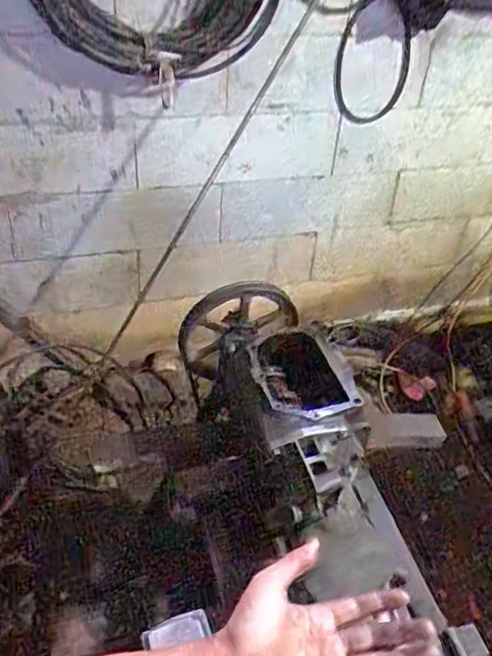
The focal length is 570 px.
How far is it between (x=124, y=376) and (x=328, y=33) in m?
1.12

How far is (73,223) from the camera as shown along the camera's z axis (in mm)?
1549

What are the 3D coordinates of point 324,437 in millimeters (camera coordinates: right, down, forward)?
(110, 155, 806)

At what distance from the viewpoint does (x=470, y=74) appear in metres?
1.61

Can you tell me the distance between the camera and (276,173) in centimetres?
157.1

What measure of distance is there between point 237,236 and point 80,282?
18.53 inches

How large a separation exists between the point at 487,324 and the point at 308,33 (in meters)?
1.28

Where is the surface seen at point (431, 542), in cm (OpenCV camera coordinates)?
(53.7, 62.0, 164.6)

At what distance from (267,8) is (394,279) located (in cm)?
108.8

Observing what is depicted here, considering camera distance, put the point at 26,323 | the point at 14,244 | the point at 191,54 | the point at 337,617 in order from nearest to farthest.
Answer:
the point at 337,617, the point at 191,54, the point at 14,244, the point at 26,323

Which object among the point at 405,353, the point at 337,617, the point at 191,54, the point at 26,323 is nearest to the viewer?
the point at 337,617

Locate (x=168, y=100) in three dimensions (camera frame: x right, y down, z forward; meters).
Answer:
(-0.171, -0.506, 1.280)

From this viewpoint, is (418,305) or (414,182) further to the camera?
(418,305)

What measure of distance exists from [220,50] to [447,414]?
50.72 inches

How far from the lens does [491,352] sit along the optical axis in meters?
2.02

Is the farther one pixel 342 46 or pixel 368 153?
pixel 368 153

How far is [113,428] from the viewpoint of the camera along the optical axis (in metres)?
1.78

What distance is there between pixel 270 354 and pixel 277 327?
87 millimetres

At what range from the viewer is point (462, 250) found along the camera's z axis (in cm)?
203.3

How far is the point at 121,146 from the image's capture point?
1456mm

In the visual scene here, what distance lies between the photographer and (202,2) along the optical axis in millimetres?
1215

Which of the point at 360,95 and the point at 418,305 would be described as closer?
the point at 360,95

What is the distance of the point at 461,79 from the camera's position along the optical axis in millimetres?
1613
